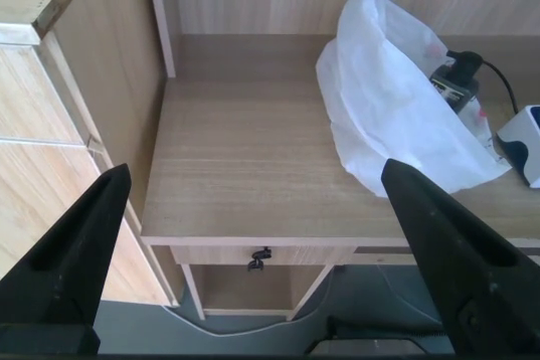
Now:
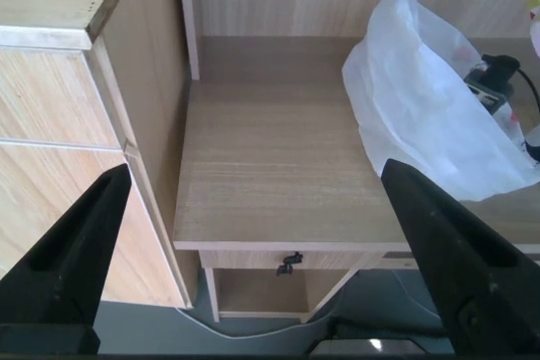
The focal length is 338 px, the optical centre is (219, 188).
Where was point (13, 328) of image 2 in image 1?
on the gripper
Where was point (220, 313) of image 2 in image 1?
[205, 310]
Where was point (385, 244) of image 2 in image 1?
[355, 239]
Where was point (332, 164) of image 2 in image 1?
[302, 160]
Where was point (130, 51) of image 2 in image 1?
[90, 48]
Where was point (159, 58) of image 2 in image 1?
[128, 55]
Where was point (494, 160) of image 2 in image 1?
[456, 155]
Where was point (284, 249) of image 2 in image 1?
[253, 245]
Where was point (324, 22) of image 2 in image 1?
[301, 20]
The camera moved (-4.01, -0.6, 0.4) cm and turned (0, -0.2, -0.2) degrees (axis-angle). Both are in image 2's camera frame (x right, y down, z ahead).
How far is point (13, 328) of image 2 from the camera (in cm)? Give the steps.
In image 1: it moves with the camera, so can't triangulate
Depth by eye ≈ 6.8 cm
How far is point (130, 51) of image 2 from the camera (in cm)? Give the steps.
In image 1: (90, 48)
Lens distortion: small
With the camera's turn undone = (90, 48) rotated by (0, 0.2, 0.2) degrees = (92, 48)
Parallax in x = 92 − 130 = -38 px
Pixels from centre = 92 − 219 = -127 px
Depth = (focal length × move right − pixels from centre × move ahead) ÷ parallax = (338 × (-4.01) − (-127) × 0.4) ÷ (-38) = (-1355.38 − (-50.8)) ÷ (-38) = -1304.58 ÷ (-38) = 34.3 cm
